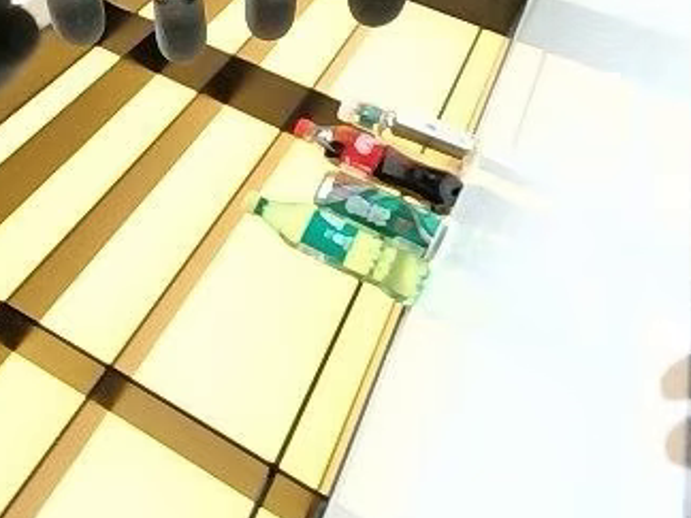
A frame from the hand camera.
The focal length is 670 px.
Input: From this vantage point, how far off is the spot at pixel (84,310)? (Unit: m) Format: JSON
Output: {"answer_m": 0.779}
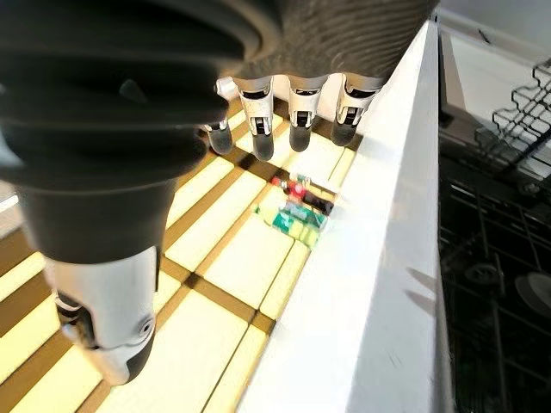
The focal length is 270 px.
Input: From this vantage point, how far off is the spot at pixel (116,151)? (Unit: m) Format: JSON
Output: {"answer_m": 0.057}
